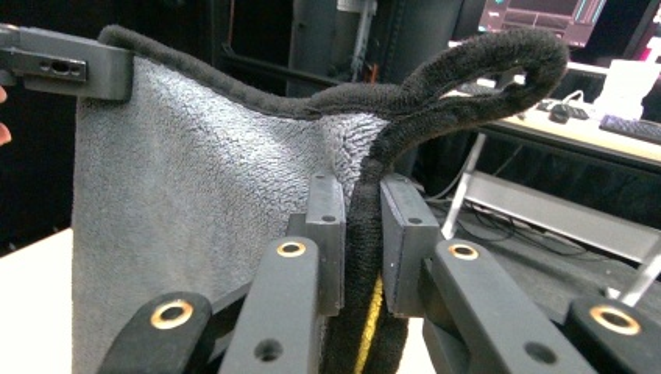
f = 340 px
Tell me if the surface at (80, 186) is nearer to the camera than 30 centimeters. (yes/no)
Yes
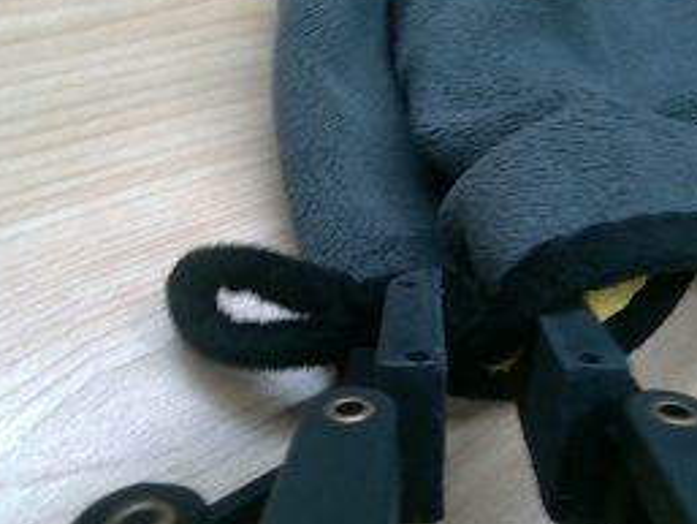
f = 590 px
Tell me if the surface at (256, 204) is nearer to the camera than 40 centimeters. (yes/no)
Yes
